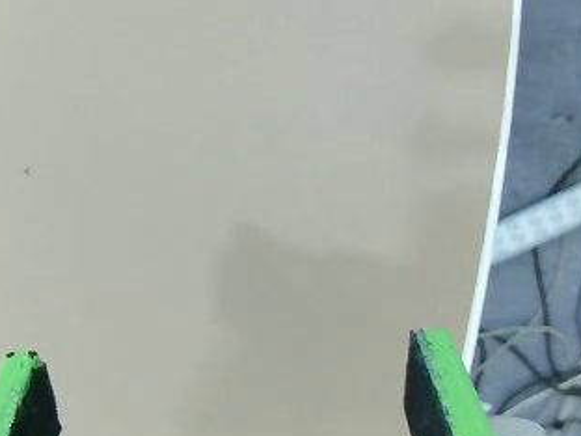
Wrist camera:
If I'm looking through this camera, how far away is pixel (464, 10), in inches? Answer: ~9.0 inches.
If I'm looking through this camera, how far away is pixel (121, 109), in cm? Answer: ~25.7 centimetres.
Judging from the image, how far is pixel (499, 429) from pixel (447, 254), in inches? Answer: ~5.5 inches.
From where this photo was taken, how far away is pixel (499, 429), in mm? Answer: ~114 millimetres.
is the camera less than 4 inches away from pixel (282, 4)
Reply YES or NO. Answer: NO.
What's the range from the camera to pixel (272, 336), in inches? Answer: ~10.5 inches.
